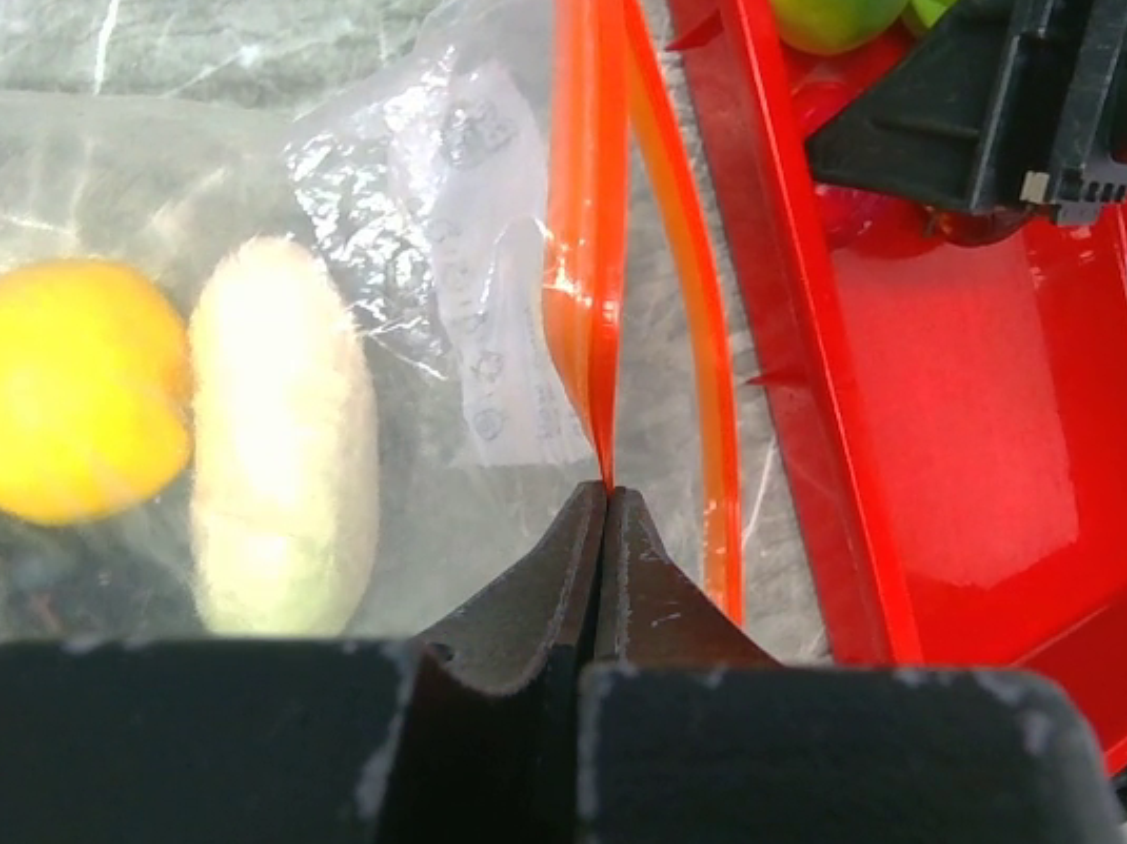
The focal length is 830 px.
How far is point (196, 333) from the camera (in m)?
0.241
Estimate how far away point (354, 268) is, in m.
0.295
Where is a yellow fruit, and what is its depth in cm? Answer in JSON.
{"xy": [81, 344], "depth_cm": 21.8}
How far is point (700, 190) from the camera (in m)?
0.358
